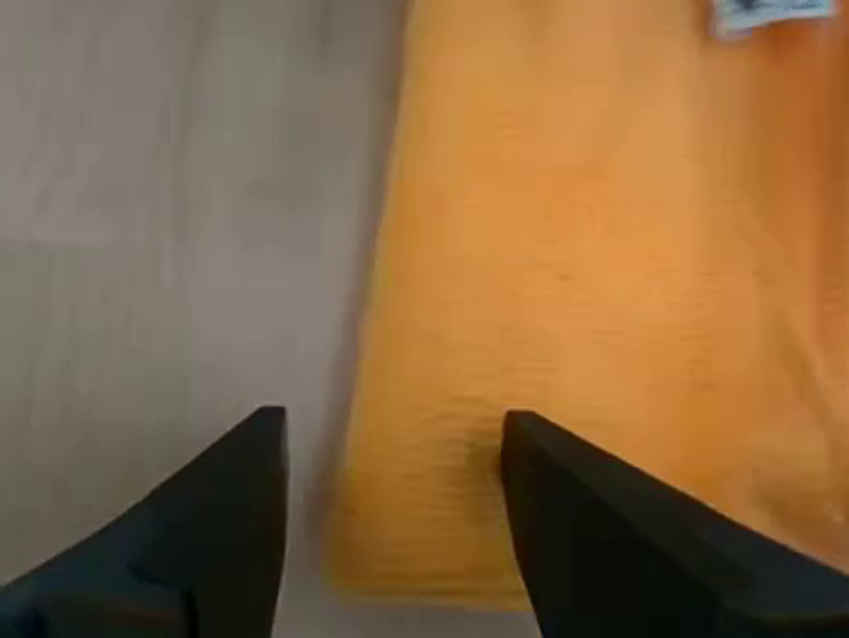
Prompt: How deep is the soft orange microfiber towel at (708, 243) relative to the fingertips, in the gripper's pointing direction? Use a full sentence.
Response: The approach-axis offset between the TCP and the soft orange microfiber towel at (708, 243) is 33 mm.

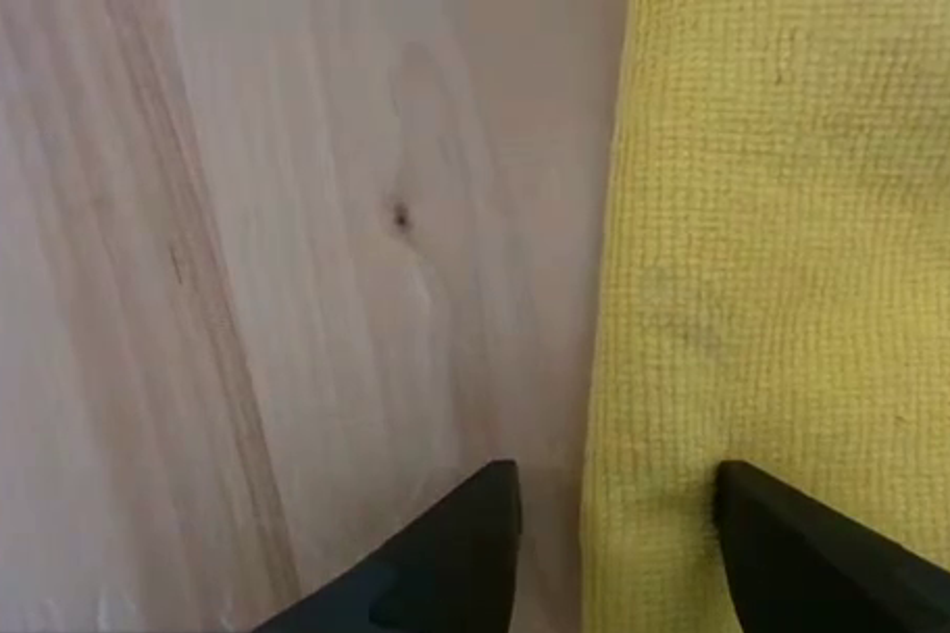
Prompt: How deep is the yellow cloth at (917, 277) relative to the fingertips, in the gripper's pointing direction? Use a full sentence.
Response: The approach-axis offset between the TCP and the yellow cloth at (917, 277) is 12 mm.

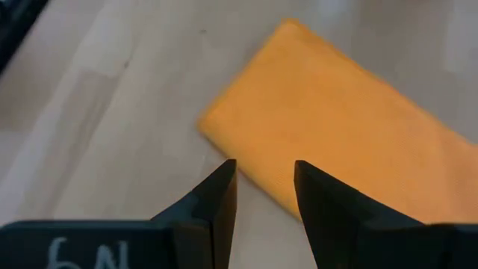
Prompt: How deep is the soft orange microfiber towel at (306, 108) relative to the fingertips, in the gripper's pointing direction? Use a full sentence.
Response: The approach-axis offset between the TCP and the soft orange microfiber towel at (306, 108) is 118 mm.

